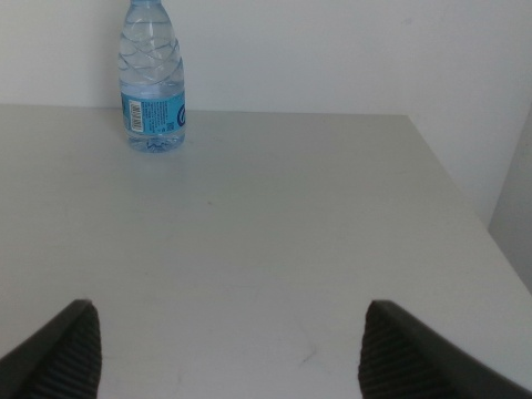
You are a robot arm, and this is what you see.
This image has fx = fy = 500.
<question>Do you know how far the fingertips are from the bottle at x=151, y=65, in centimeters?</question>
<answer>about 41 centimetres</answer>
